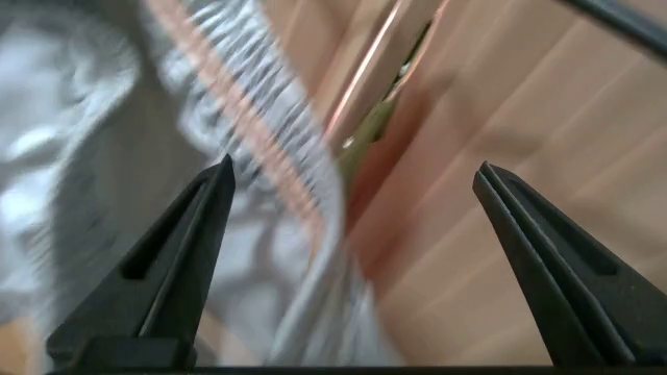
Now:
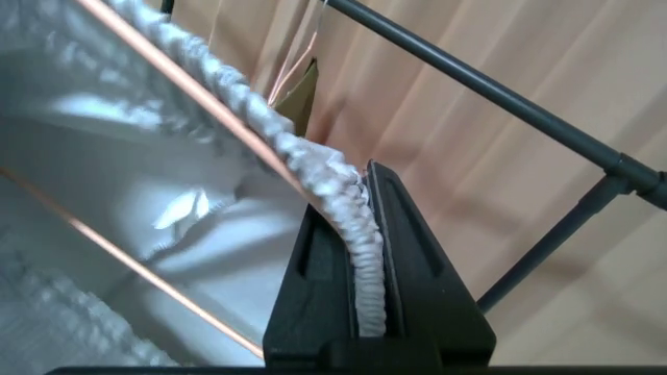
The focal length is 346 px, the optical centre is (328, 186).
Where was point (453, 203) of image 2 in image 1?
[571, 209]
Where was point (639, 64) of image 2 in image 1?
out of view
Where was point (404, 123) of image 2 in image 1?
[526, 109]
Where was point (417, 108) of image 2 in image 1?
[547, 92]
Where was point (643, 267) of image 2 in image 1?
out of view
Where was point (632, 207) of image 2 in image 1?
out of view
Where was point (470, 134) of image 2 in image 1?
[616, 130]
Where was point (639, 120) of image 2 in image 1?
out of view
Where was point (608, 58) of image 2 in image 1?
out of view
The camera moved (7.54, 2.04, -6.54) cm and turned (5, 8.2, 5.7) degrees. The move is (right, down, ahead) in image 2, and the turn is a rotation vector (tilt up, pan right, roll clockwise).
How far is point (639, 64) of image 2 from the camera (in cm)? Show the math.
Match in image 1: out of view, so can't triangulate
Estimated depth ~ 46.9 cm
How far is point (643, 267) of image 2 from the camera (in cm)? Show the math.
Match in image 1: out of view, so can't triangulate
Estimated depth ~ 58.3 cm
